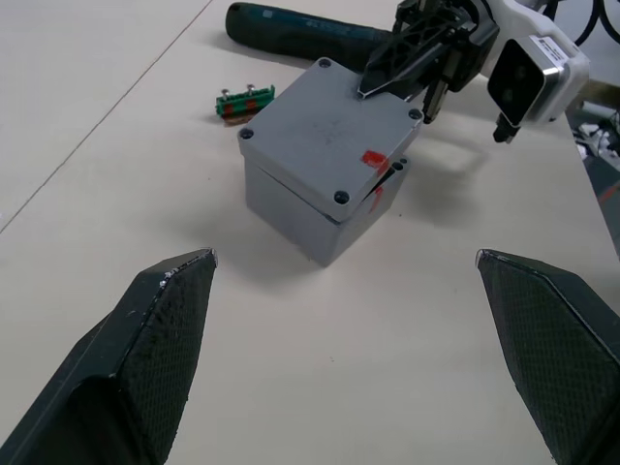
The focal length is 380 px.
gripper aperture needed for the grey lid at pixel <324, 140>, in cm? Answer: 7.4 centimeters
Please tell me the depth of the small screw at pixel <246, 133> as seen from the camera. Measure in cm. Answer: 20.4 centimeters
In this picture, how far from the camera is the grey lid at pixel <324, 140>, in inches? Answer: 7.9 inches
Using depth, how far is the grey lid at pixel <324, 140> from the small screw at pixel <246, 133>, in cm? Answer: 4.2 centimeters
